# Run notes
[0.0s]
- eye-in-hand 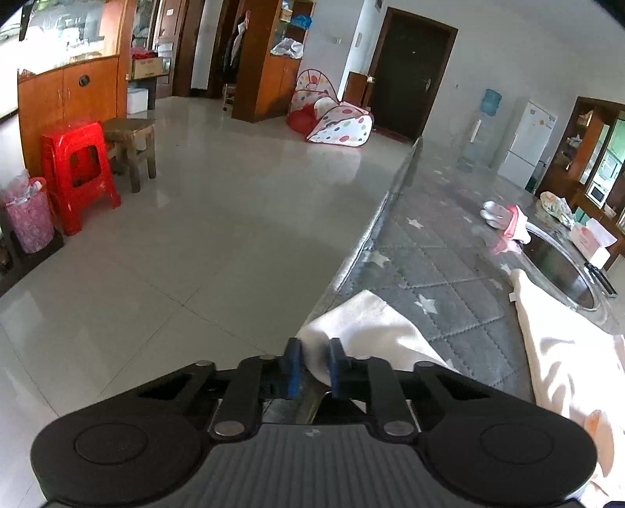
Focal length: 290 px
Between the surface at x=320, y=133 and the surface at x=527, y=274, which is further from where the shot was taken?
Probably the surface at x=320, y=133.

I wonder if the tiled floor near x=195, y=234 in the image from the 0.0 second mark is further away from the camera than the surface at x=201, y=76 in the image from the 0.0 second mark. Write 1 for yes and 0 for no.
0

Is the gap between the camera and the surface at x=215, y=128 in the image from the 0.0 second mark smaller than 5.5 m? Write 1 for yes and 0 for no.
1

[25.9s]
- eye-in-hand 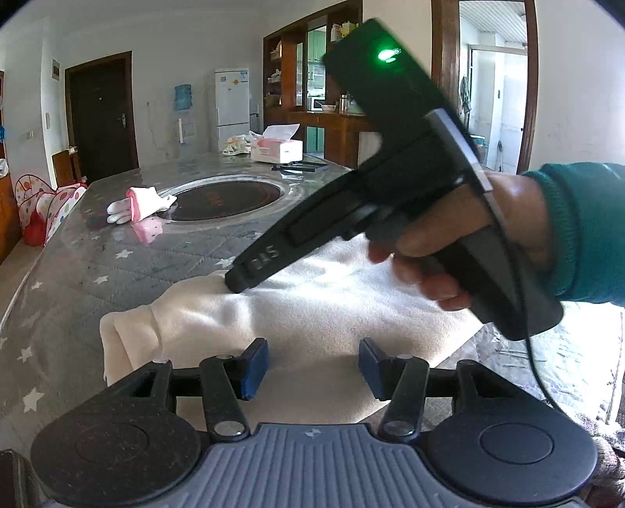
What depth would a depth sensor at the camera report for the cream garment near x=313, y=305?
The camera is 0.20 m from the cream garment near x=313, y=305.

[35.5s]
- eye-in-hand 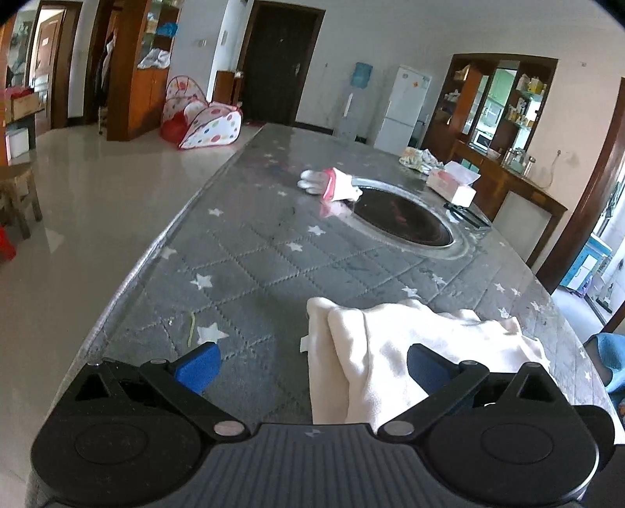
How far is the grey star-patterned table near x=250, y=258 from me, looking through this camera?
0.32 m.

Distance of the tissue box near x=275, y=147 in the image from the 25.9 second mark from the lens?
It's roughly 0.68 m from the lens.

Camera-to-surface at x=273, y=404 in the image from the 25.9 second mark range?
Close to 0.14 m.

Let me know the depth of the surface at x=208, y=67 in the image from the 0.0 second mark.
Looks like 3.22 m.

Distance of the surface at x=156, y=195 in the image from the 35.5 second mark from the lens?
About 1.72 m.

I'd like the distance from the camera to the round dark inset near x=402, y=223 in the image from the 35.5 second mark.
Looks like 0.52 m.

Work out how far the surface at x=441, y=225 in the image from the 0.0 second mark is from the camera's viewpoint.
I'd say 0.36 m.

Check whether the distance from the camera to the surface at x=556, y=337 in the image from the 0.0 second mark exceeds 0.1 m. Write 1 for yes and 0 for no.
1

